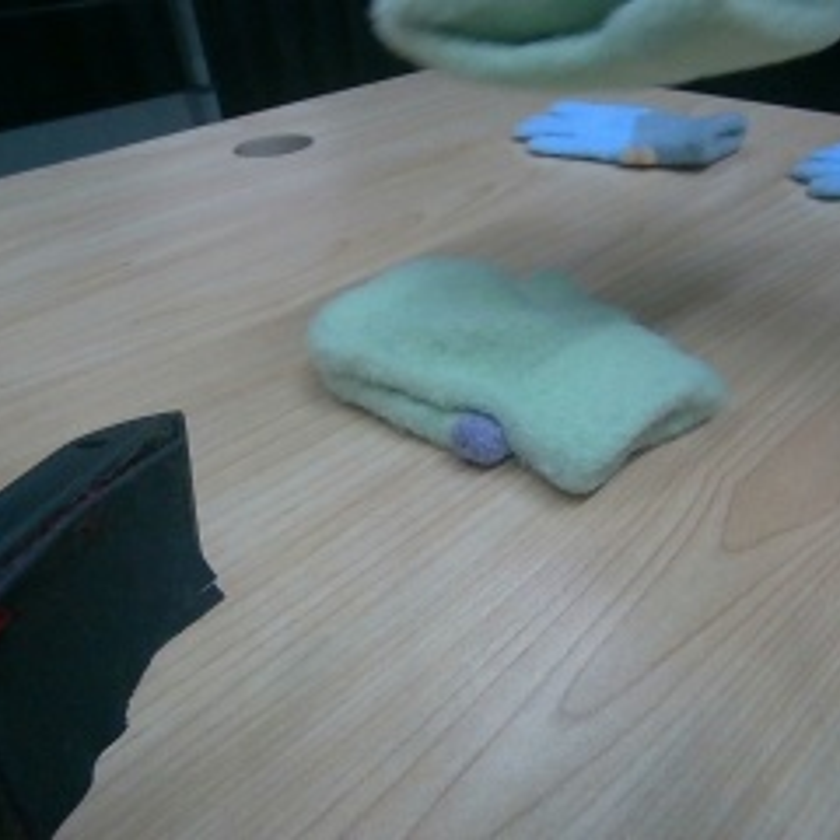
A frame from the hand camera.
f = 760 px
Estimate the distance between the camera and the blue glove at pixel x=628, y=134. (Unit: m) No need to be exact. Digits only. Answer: 0.42
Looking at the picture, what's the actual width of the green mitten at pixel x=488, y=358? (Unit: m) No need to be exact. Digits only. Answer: 0.10
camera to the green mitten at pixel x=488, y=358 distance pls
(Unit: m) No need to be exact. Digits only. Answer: 0.22
